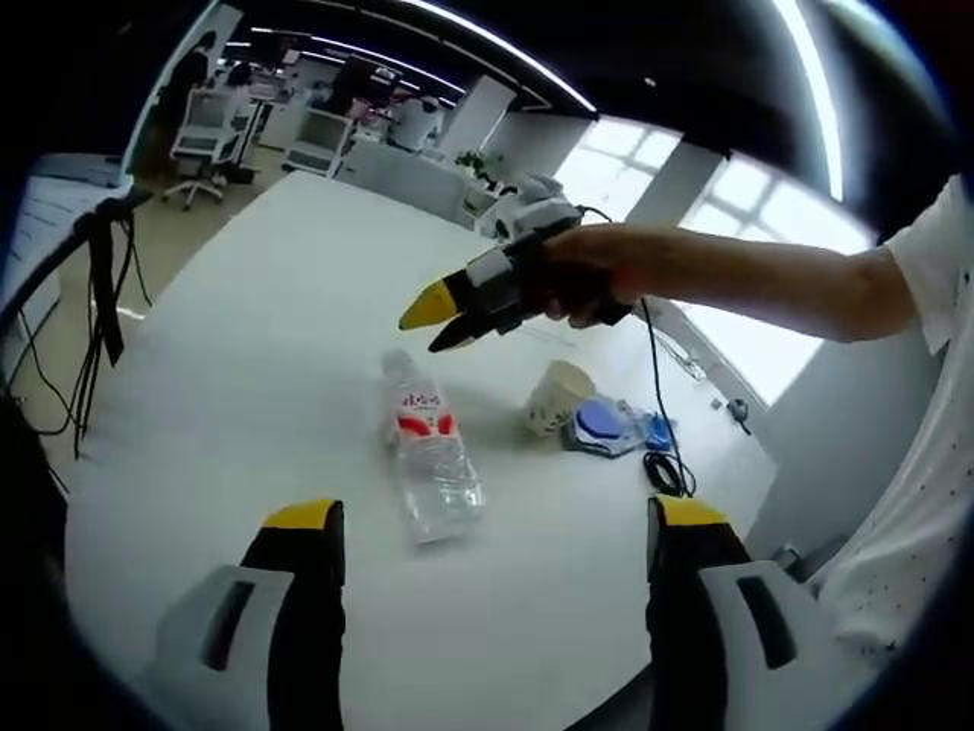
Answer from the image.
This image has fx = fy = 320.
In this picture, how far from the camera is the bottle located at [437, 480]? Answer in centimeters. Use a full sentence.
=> The distance from the camera to the bottle located at [437, 480] is 22.0 cm.
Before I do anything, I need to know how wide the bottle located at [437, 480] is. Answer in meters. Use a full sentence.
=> A gripper closing on the bottle located at [437, 480] needs an opening of about 0.050 m.
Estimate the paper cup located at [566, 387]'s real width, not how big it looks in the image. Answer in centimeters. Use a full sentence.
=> The true width of the paper cup located at [566, 387] is 5.3 cm.
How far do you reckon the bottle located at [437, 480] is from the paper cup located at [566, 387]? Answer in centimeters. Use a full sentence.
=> distance from the bottle located at [437, 480] to the paper cup located at [566, 387] is roughly 18.8 cm
